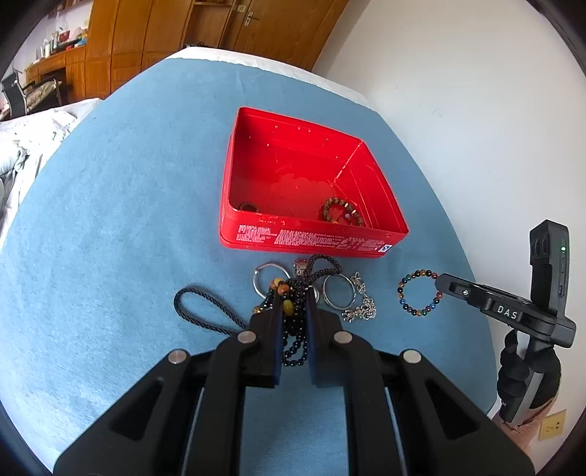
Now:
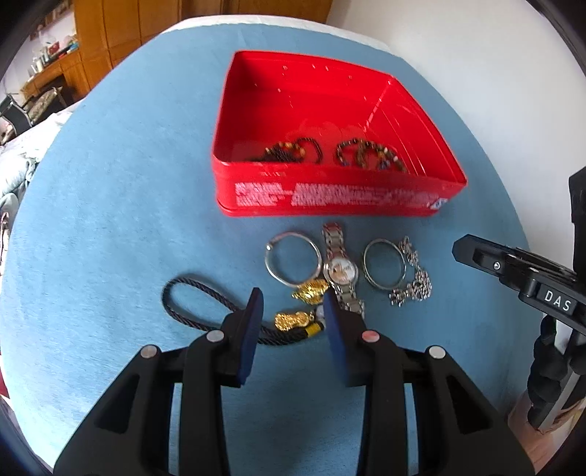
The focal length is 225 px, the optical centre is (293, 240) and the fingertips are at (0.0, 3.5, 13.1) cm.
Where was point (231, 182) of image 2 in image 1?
[237, 223]
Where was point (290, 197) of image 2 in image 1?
[275, 238]
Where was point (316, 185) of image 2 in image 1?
[294, 231]
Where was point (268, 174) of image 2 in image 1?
[264, 221]
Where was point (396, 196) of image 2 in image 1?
[350, 241]
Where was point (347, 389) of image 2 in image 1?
[317, 390]
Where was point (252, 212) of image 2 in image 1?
[245, 245]
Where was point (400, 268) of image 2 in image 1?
[351, 295]
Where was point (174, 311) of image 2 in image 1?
[184, 312]
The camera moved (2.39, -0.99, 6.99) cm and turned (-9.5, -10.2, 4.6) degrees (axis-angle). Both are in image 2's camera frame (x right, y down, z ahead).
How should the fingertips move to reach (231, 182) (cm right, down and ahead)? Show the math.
In image 1: (237, 223)
Lens distortion: small
Without the rotation = (237, 223) rotated by (9.5, 10.2, -4.6) degrees = (275, 189)
Disparity in x = 275 − 231 = 44 px
Pixels from centre = 275 − 293 = -18 px
Depth = (focal length × move right − pixels from centre × move ahead) / disparity = (225 × 2.39 − (-18) × 6.99) / 44 = (537.75 − (-125.82)) / 44 = 663.57 / 44 = 15.1 cm
Right of the camera ≈ -4.4 cm
Down from the camera ≈ -4.1 cm
From the fingertips = (right, down, depth) − fingertips = (-4.4, -4.1, 15.1) − (0.0, 3.5, 13.1) = (-4.4, -7.6, 2.0) cm
Between the fingers? no
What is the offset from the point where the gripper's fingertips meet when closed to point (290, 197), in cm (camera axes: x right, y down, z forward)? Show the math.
In image 1: (275, 238)
Lens distortion: small
Without the rotation = (275, 238) rotated by (9.5, 10.2, -4.6) degrees = (314, 200)
Disparity in x = 314 − 290 = 24 px
Pixels from centre = 314 − 293 = 21 px
Depth = (focal length × move right − pixels from centre × move ahead) / disparity = (225 × 2.39 − 21 × 6.99) / 24 = (537.75 − 146.79) / 24 = 390.96 / 24 = 16.3 cm
Right of the camera = (x − centre x) × depth / focal length = (290 − 293) × 16.3 / 225 = -0.2 cm
Down from the camera = (y − centre y) × depth / focal length = (197 − 240) × 16.3 / 225 = -3.1 cm
From the fingertips = (right, down, depth) − fingertips = (-0.2, -3.1, 16.3) − (0.0, 3.5, 13.1) = (-0.2, -6.6, 3.2) cm
Between the fingers? no
